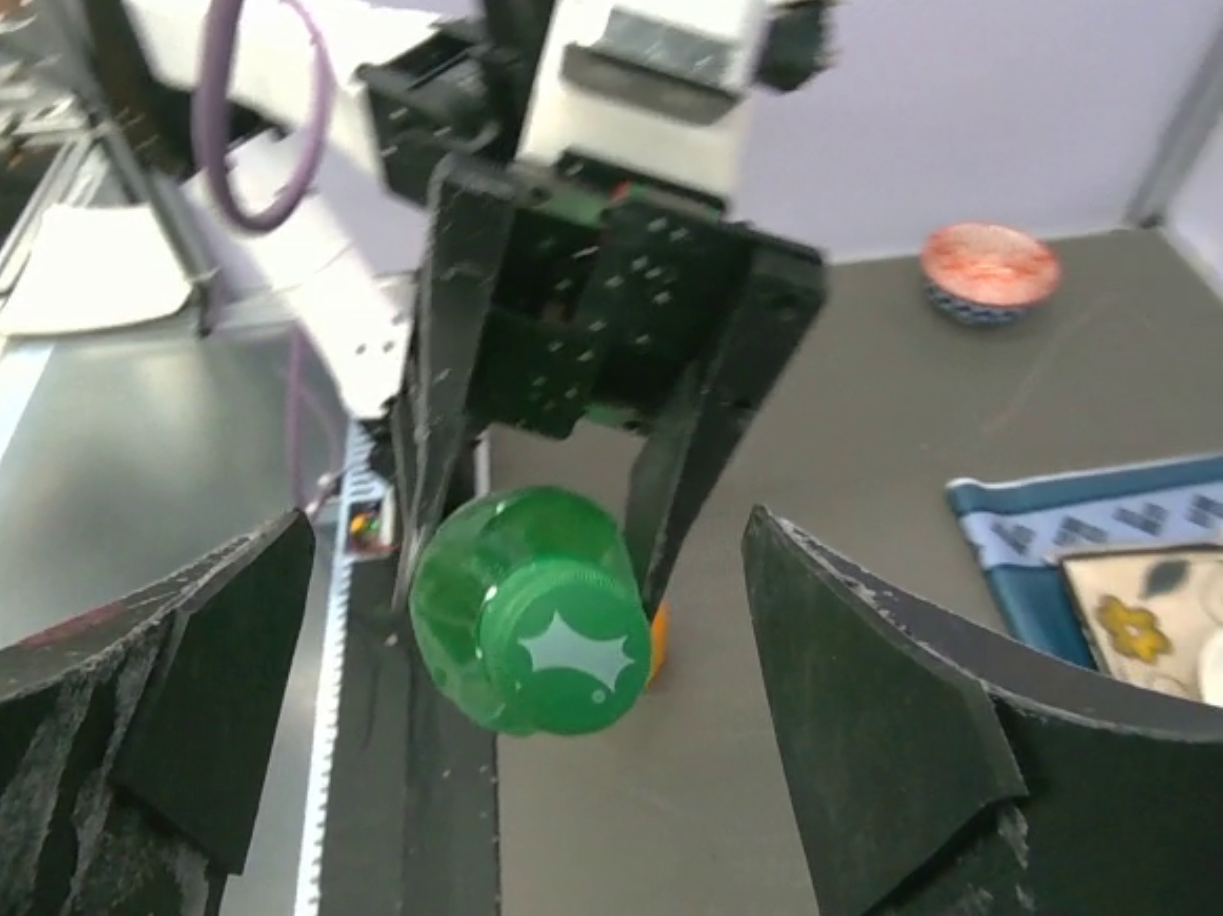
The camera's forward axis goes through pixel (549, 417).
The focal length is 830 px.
<question>Where in 3D space is the green bottle, relative to the camera? Use the camera axes x right, y up, z backward and give the answer in centimetres.</question>
<answer>(-0.3, -3.4, -14.2)</answer>
